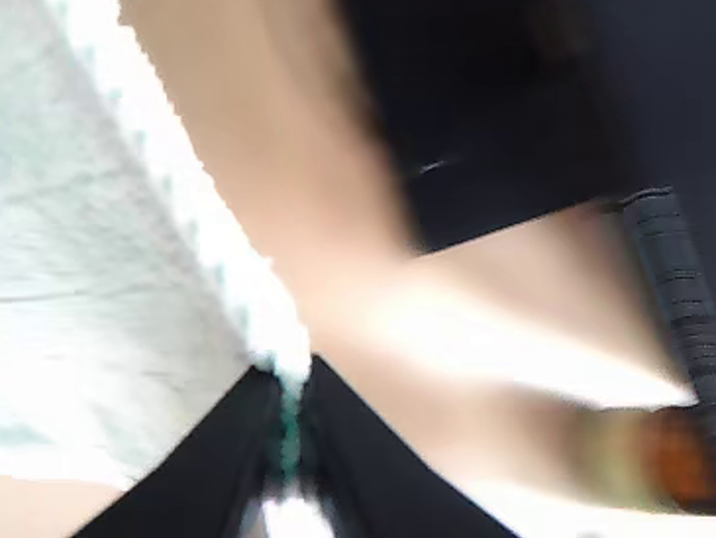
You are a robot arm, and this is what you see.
Could you figure out which of the spot at (x=544, y=201) and the spot at (x=257, y=509) is farther away? Answer in JSON.

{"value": "spot at (x=544, y=201)"}

I need to know: is the spot at (x=497, y=432) nearer the camera than the spot at (x=195, y=531) is? Answer in JSON.

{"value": false}

Estimate the camera's range to the spot at (x=691, y=432). (in cm) Roughly is fine. Answer in JSON.

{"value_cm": 50}

Where along the depth axis is the spot at (x=477, y=81), counting from the camera, in cm? Roughly is fine. Answer in JSON.

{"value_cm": 54}

What's the camera depth reading for the spot at (x=593, y=476), in cm? Roughly is fine. Answer in JSON.

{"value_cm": 55}

